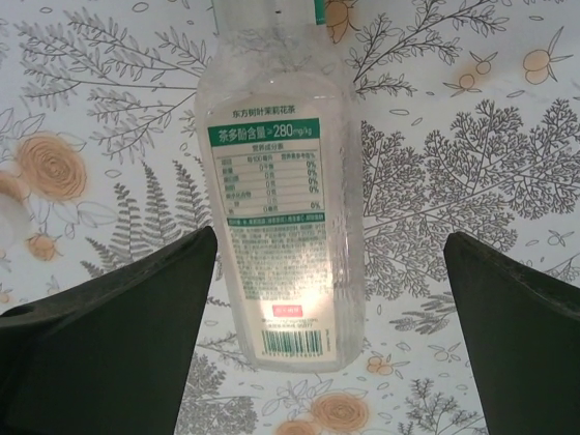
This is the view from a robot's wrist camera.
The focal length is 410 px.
Prompt: Which appears later when sweeping across the photo from right to left, the bottle at (277,123) or the white cap at (15,218)?
Response: The white cap.

Prompt: If you numbered the white cap at (15,218) and the bottle at (277,123) from left to right, which would get number 1: the white cap at (15,218) or the bottle at (277,123)?
Response: The white cap.

Prompt: If you set aside whichever of the white cap at (15,218) and the bottle at (277,123) is farther from the camera, is the bottle at (277,123) what remains?
Response: Yes.

